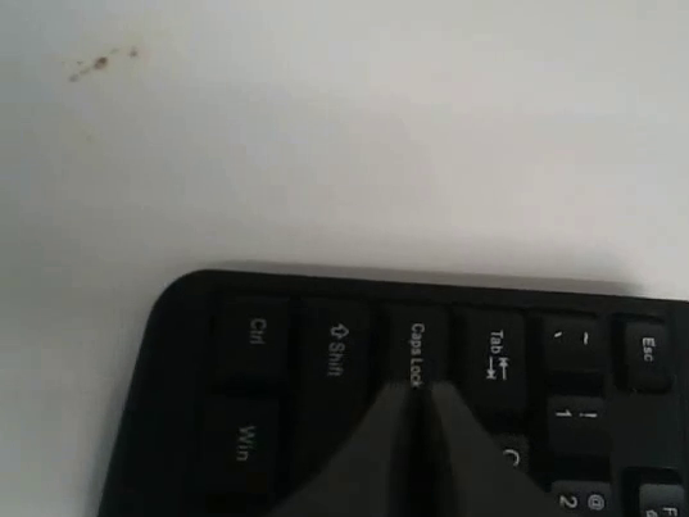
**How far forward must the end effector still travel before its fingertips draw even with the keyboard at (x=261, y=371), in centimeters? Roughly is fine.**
3 cm

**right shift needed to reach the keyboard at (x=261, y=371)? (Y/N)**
N

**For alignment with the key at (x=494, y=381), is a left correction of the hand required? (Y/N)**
N

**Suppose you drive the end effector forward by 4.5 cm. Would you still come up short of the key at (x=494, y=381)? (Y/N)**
N

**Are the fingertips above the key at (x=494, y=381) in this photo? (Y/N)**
N

